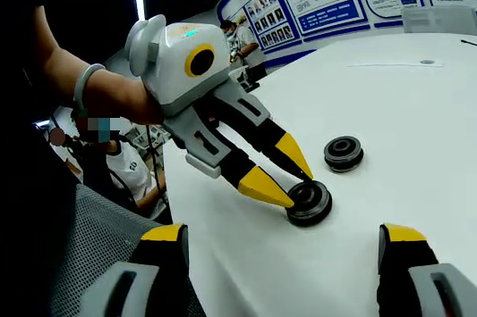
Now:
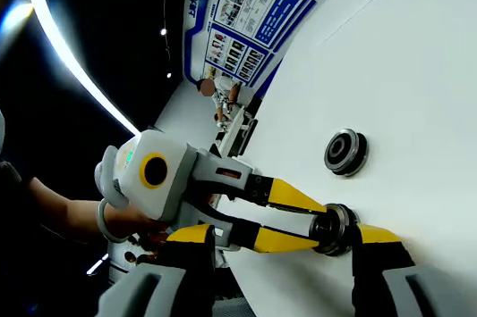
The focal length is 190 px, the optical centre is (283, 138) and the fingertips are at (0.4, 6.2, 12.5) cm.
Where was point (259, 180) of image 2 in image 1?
[272, 127]
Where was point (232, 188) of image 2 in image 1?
[246, 121]
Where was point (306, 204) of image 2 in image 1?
[303, 168]
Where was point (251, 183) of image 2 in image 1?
[264, 125]
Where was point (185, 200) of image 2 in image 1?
[193, 106]
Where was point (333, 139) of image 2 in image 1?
[341, 138]
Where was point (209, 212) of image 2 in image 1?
[211, 129]
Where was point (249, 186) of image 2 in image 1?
[262, 126]
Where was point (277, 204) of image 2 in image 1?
[279, 154]
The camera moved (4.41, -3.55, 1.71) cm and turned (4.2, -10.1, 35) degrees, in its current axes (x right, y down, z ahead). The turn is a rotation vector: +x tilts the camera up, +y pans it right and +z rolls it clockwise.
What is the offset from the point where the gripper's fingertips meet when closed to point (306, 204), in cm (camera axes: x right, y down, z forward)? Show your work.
Match in image 1: (303, 168)
Lens distortion: small
With the camera's turn undone = (303, 168) rotated by (-4.2, 10.1, -35) degrees = (355, 155)
Parallax in x = 355 − 306 = 49 px
Pixels from centre = 355 − 283 = 72 px
Depth = (focal length × move right − pixels from centre × move ahead) / parallax = (190 × 4.41 − 72 × 1.71) / 49 = (837.9 − 123.12) / 49 = 714.78 / 49 = 14.6 cm
Right of the camera ≈ 1.8 cm
Down from the camera ≈ 5.4 cm
Offset = (right, down, depth) − fingertips = (1.8, 5.4, 14.6) − (0.4, 6.2, 12.5) = (1.4, -0.8, 2.1) cm
Would closing now pinch that exact spot? no
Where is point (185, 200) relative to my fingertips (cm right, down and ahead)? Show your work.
Match in image 1: (193, 106)
Lens distortion: too large to triangulate
Depth ≈ 15.0 cm
Right of the camera ≈ -8.9 cm
Down from the camera ≈ 5.6 cm
Offset = (right, down, depth) − fingertips = (-8.9, 5.6, 15.0) − (0.4, 6.2, 12.5) = (-9.3, -0.6, 2.5) cm
Would closing now pinch that exact spot? no
